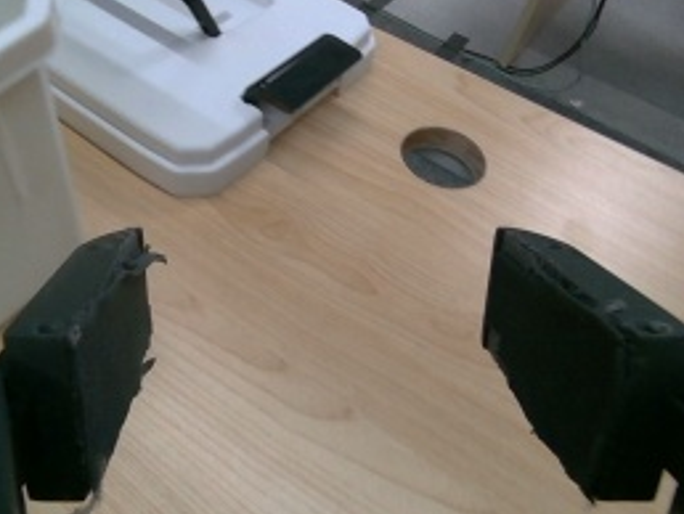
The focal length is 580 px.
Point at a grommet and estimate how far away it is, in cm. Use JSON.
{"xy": [446, 157], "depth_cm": 32.9}
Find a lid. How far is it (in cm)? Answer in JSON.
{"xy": [176, 56], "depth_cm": 31.5}
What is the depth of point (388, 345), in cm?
25.4
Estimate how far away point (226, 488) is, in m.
0.213
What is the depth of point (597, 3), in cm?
162.5
